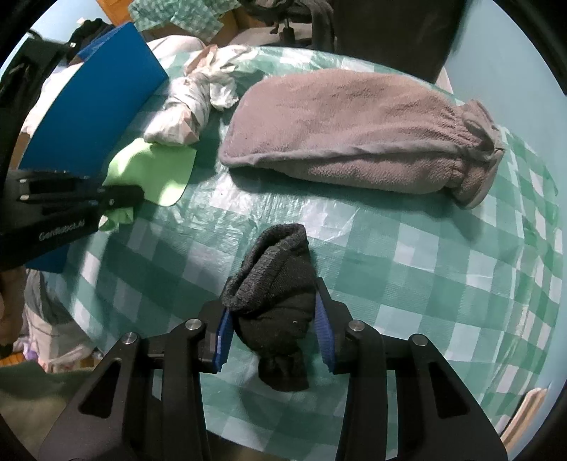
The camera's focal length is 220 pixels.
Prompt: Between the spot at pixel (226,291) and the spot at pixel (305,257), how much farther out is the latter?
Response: 2.1 cm

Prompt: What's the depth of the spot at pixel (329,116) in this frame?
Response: 13.0 cm

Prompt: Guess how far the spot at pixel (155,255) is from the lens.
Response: 15.6 cm

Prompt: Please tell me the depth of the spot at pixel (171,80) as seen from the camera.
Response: 21.2 cm

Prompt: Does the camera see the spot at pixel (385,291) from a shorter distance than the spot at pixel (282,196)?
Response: yes

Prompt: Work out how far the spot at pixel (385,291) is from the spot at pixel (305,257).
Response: 6.1 cm

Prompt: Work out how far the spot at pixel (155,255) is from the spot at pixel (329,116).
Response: 16.6 cm

